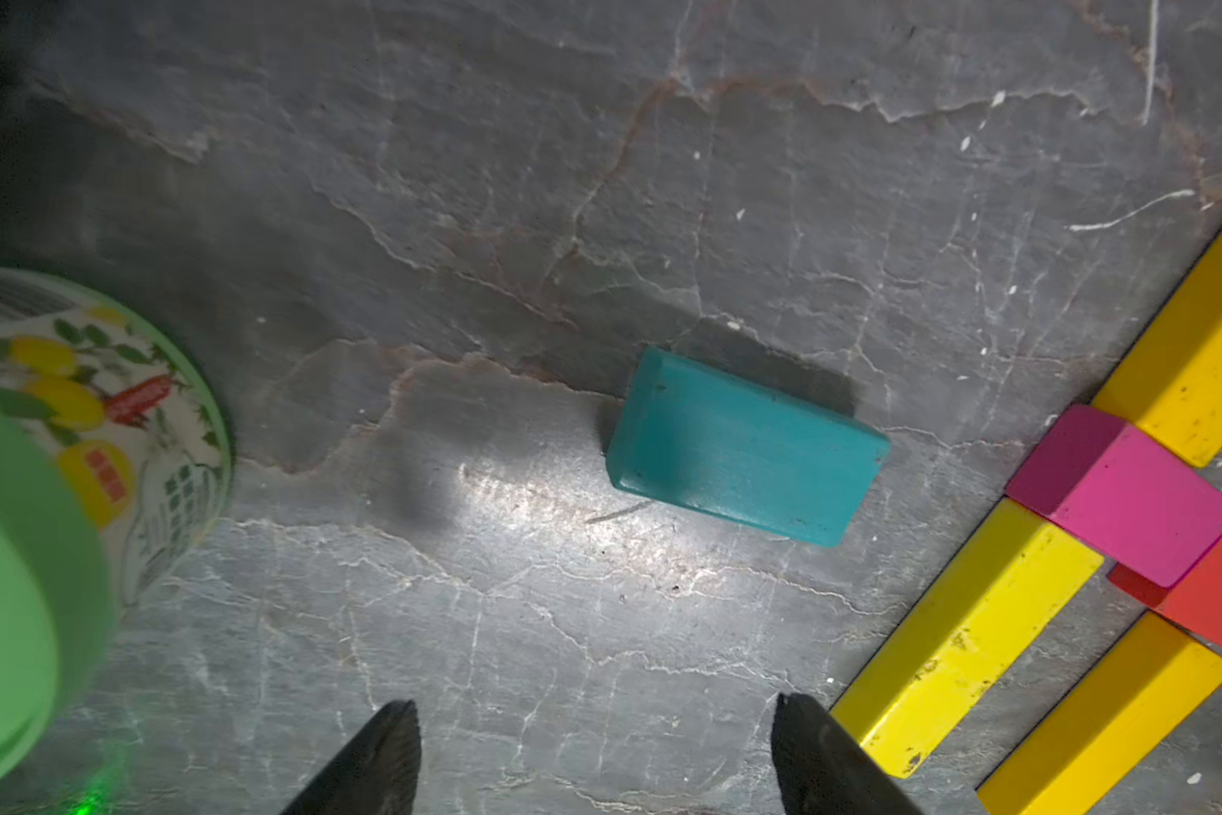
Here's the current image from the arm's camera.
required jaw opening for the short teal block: 3.0 centimetres
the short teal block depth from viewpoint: 11.6 centimetres
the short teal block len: 6.3 centimetres
